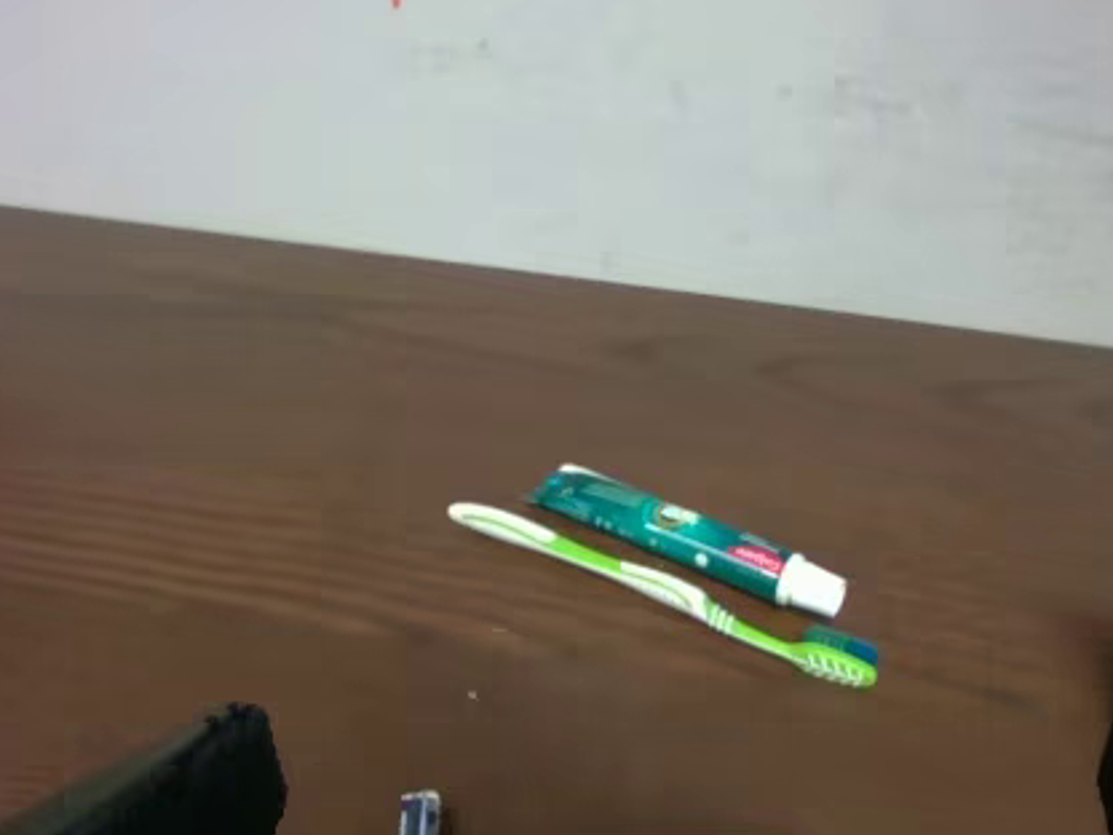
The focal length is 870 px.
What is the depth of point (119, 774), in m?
0.073
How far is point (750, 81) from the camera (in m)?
0.542
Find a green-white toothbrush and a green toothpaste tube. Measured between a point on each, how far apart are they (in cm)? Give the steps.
Green-white toothbrush: pixel (833, 657), depth ≈ 32.4 cm
Green toothpaste tube: pixel (731, 555), depth ≈ 35.1 cm
Offset in the image plane ≈ 5.0 cm
Depth offset = 35.1 − 32.4 = 2.7 cm
Straight-line distance = √(offset in the image plane² + depth offset²) = √(5.0² + 2.7²) = 5.7 cm
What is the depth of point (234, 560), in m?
0.341
